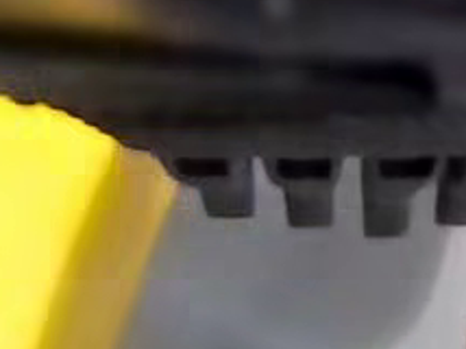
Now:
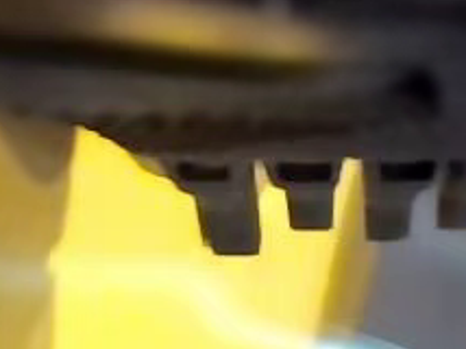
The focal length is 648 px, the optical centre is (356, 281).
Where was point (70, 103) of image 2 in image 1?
on the gripper
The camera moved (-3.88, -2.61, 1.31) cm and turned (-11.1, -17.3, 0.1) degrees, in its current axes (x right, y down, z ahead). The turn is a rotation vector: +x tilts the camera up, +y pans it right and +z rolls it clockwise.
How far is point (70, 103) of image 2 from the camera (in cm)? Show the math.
Match in image 1: it moves with the camera, so can't triangulate
Estimated depth ≈ 6.3 cm
